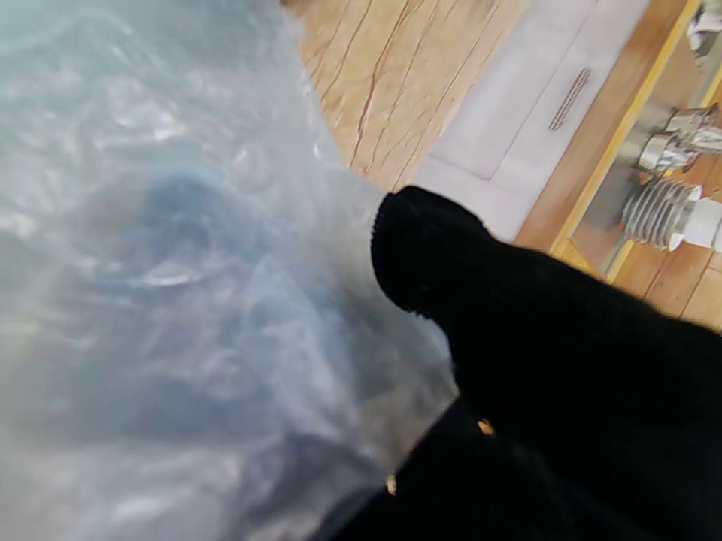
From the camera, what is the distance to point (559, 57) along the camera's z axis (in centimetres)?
47.7

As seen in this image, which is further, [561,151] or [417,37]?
[561,151]

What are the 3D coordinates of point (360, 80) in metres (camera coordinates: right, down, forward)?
(-0.001, -0.112, 0.241)

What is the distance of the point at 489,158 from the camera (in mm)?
457

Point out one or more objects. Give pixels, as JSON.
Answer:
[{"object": "glove", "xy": [562, 354]}]

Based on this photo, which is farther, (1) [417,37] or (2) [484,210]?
(2) [484,210]

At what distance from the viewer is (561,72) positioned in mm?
472

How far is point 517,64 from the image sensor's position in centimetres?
47.9

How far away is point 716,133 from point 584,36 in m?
0.168

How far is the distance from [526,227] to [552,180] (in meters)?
0.058

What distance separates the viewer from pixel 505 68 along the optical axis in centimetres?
47.4

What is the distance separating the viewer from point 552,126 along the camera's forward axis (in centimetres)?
45.7

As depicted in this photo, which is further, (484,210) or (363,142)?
(484,210)

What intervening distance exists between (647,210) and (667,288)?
7.8 cm

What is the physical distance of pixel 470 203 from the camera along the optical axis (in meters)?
0.446

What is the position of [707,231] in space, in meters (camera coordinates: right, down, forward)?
(0.311, -0.036, 0.399)

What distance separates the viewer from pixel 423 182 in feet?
1.503

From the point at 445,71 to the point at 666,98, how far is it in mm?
265
